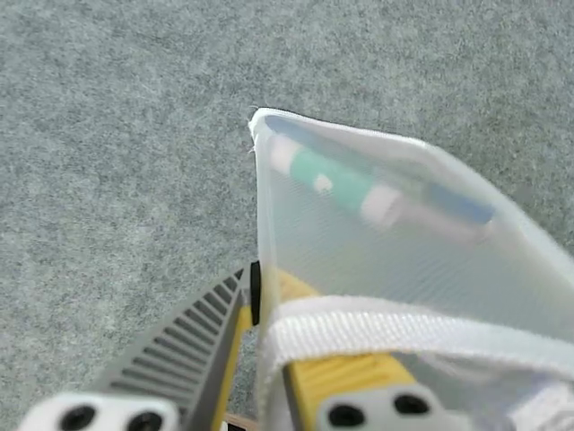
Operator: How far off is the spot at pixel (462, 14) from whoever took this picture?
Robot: Around 29.4 centimeters.
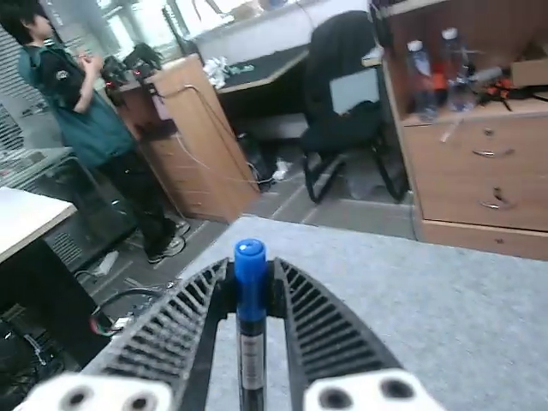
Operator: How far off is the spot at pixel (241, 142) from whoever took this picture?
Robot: Around 222.0 centimeters.
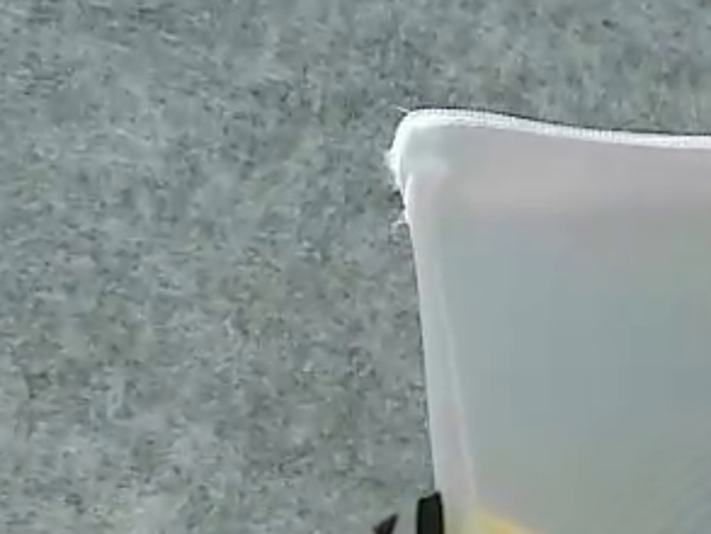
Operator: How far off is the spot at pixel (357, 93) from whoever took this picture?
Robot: Around 28.5 centimeters.
